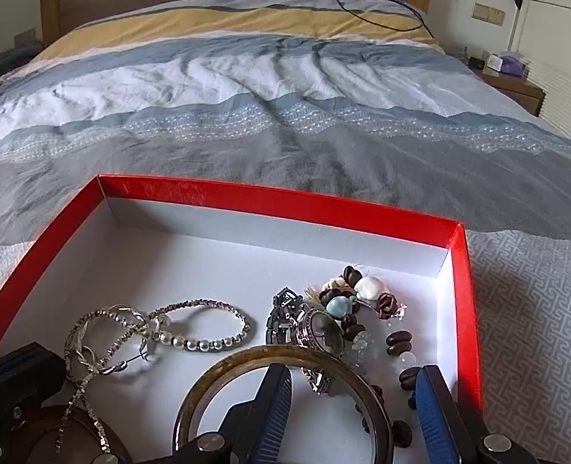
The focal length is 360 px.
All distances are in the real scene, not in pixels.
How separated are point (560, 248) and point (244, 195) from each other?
0.201 m

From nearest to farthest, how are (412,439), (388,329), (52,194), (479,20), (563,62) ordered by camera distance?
(412,439) < (388,329) < (52,194) < (563,62) < (479,20)

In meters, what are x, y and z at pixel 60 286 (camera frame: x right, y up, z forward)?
(-0.124, -0.024, 0.169)

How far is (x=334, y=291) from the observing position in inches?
6.29

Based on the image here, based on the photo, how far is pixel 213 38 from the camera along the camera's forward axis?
0.903m

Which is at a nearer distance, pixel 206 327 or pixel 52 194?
pixel 206 327

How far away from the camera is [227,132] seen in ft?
1.077

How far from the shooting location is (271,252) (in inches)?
7.47

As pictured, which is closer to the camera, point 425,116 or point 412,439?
point 412,439

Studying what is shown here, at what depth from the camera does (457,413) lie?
0.251 feet

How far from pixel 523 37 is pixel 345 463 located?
1902 mm

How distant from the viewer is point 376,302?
155 millimetres

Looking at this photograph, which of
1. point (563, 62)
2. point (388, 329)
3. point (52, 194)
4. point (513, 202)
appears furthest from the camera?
point (563, 62)

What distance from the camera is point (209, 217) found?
19.1cm

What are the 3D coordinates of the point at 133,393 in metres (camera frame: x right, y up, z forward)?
(-0.067, -0.064, 0.134)

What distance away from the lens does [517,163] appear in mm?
293

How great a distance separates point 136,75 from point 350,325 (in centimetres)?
62.7

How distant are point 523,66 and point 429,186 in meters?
1.558

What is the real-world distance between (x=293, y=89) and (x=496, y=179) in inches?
10.90

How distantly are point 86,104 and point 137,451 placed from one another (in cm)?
52.7

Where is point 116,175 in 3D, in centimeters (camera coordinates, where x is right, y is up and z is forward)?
(-9.8, 3.4, 19.2)

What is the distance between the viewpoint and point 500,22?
4.389 feet

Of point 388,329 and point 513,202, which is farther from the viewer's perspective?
point 513,202
